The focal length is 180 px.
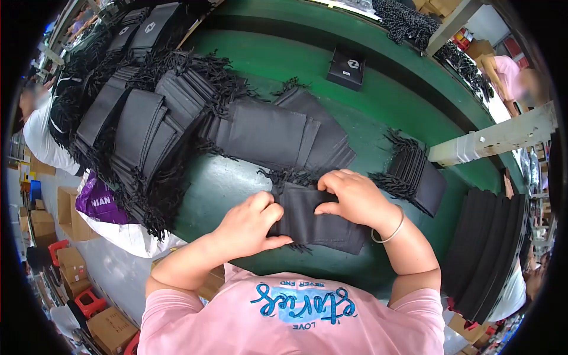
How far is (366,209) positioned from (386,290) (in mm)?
256

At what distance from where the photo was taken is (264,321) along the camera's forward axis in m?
0.178

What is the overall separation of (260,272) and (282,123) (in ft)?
0.974

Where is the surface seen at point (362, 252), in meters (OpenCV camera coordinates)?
(0.163, 0.168, 0.337)

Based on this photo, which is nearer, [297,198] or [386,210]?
[386,210]

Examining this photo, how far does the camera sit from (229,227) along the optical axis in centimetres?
26.5

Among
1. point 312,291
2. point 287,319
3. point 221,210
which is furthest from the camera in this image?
point 221,210

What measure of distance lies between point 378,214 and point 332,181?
9.2cm

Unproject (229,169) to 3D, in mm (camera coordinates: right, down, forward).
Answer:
(-113, -9, 350)

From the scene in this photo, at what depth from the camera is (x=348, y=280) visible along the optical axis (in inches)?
12.86

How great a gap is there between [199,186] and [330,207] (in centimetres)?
26.1

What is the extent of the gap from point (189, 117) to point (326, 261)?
0.377 meters

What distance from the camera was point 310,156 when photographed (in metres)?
0.348

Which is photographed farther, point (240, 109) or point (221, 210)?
point (221, 210)

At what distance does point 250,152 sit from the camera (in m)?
0.320

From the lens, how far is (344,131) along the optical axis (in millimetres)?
354

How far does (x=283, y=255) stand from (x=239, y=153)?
21.2 centimetres

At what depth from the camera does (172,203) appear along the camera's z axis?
31.9cm

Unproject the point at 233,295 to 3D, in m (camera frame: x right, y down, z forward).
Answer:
(-0.077, 0.178, 0.214)

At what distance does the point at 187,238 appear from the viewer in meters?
0.337

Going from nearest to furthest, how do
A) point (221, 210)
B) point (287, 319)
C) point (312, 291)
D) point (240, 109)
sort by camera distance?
point (287, 319)
point (312, 291)
point (240, 109)
point (221, 210)

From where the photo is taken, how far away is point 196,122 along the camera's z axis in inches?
11.04
